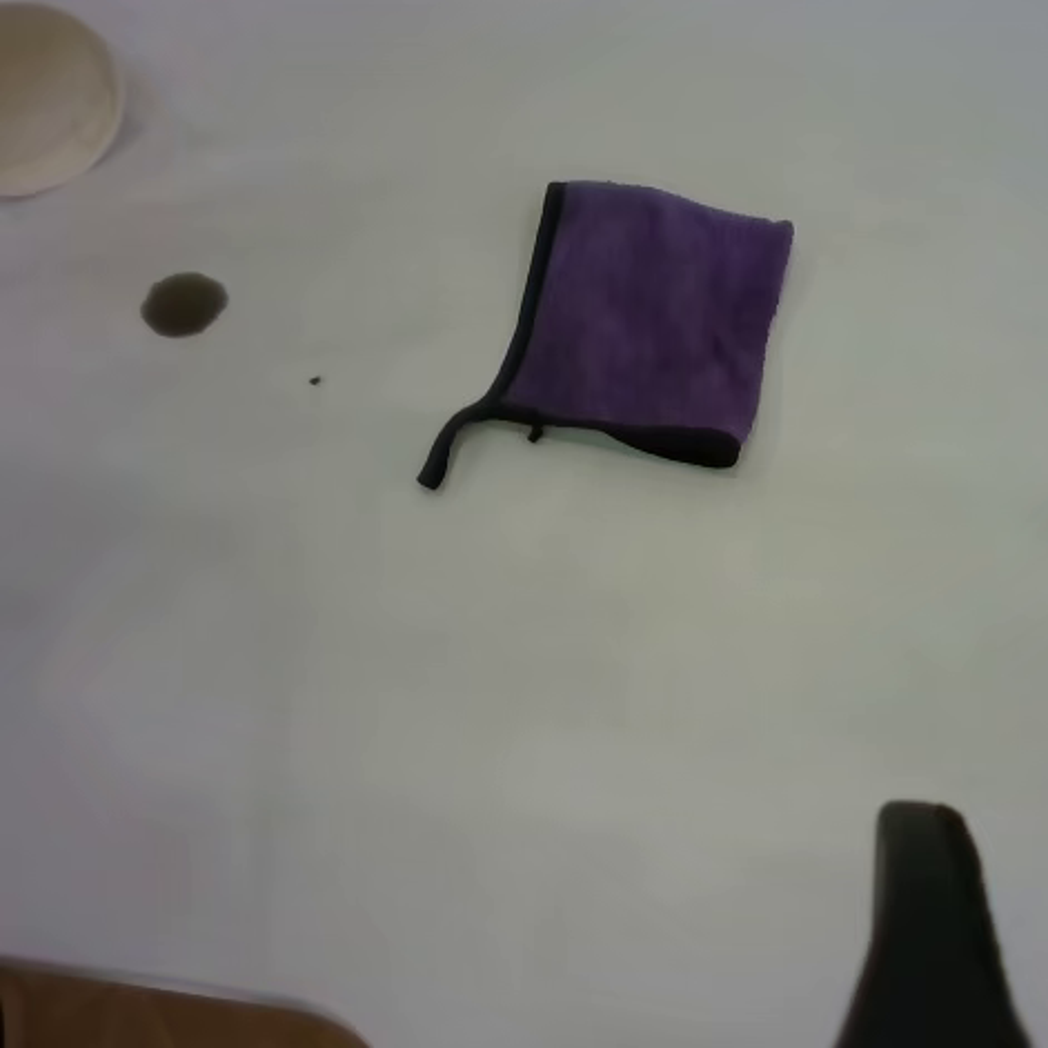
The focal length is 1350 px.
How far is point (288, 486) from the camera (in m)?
0.542
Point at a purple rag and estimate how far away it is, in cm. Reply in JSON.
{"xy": [655, 319], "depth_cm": 57.3}
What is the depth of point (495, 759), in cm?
48.5
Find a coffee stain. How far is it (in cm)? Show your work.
Pixel: (183, 305)
Edge pixels: (141, 304), (225, 304)
Apparent size = 225 - 141 = 84 px
Physical size ≈ 3.6 cm
Depth = focal length · physical size / apparent size = 1350 · 3.6 / 84 = 57.9 cm
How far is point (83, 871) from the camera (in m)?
0.461
